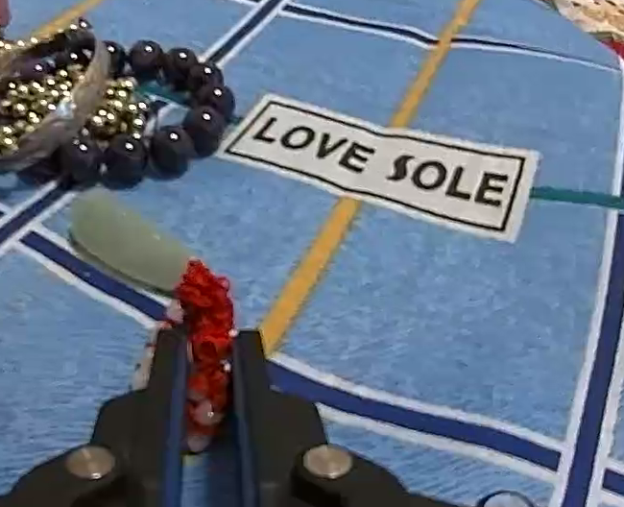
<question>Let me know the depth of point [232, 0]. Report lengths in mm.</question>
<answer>248</answer>
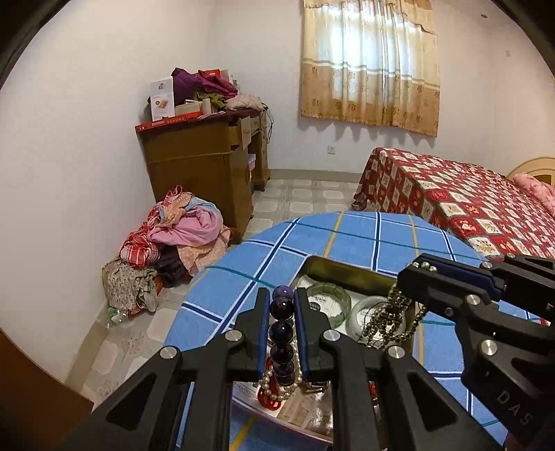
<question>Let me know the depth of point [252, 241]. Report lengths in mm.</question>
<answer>360</answer>
